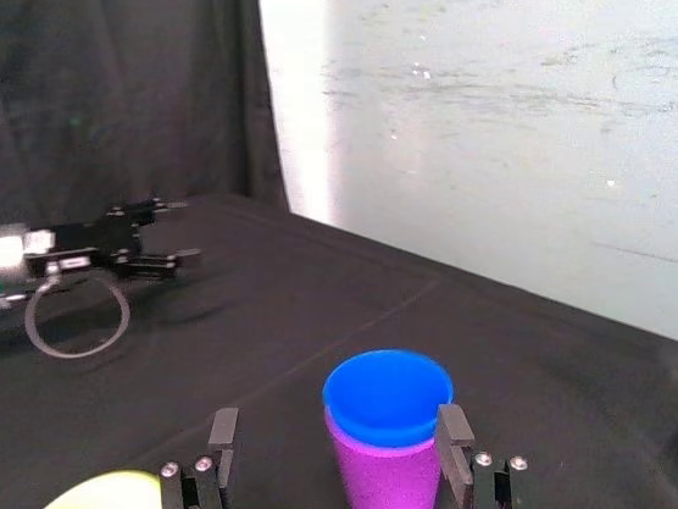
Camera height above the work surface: 25 centimeters
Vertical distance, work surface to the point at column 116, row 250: 10 centimeters
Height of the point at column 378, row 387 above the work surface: 7 centimeters
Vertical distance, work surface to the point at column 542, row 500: 0 centimeters
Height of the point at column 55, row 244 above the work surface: 11 centimeters
